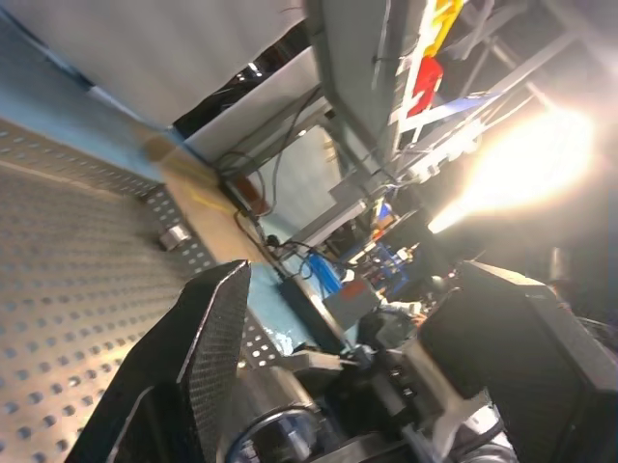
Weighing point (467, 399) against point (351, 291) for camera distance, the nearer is point (467, 399).
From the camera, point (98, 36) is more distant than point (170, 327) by 495 mm.
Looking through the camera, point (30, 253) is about 266 mm away.
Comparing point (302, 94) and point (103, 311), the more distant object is point (302, 94).
